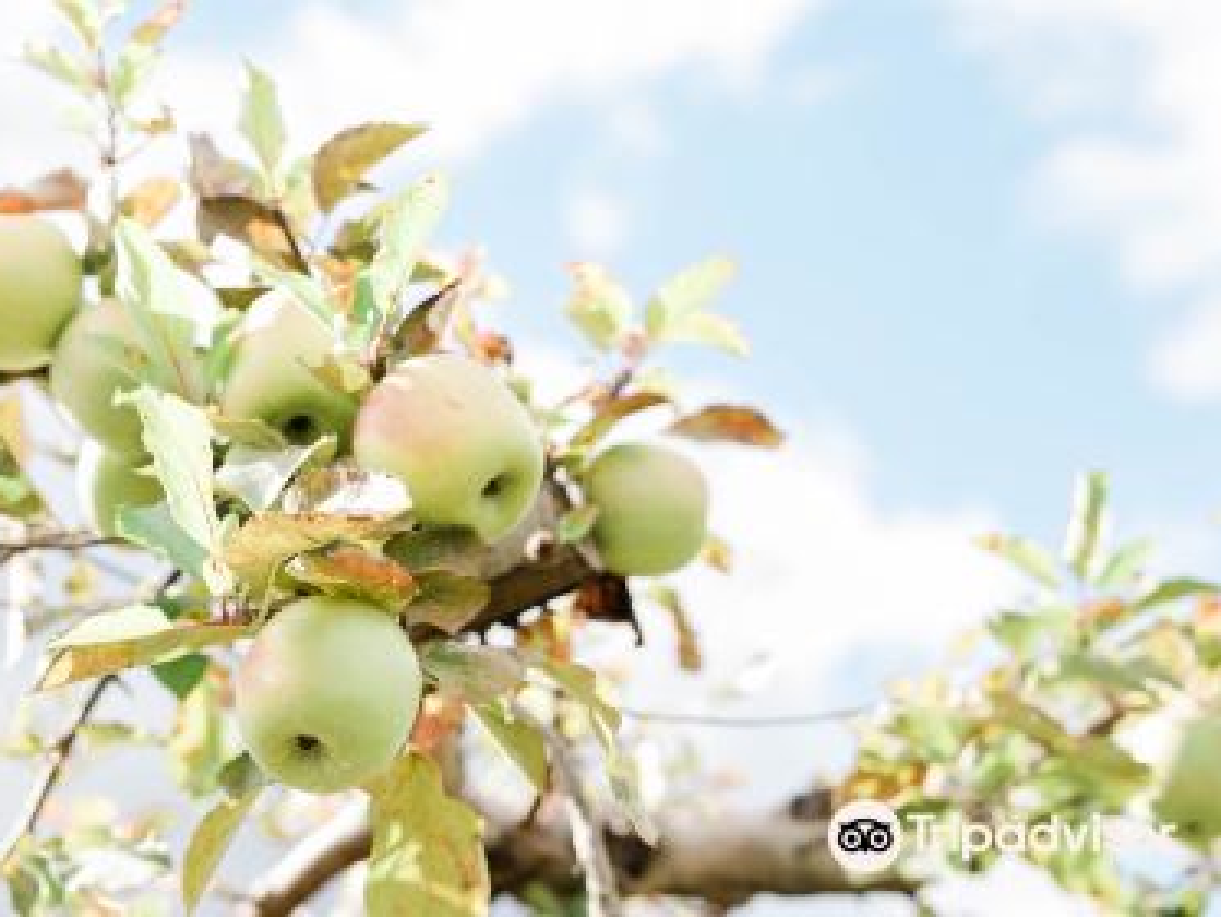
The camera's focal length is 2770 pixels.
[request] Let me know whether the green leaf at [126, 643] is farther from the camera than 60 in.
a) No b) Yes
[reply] a)
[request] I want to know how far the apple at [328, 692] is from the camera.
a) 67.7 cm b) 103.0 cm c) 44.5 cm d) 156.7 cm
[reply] b)
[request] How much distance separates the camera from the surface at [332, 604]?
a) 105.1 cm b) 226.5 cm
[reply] a)
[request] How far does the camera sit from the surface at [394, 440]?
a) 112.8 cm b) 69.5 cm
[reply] a)
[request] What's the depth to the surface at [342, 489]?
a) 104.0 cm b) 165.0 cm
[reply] a)
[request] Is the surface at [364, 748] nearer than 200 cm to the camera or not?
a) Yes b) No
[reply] a)
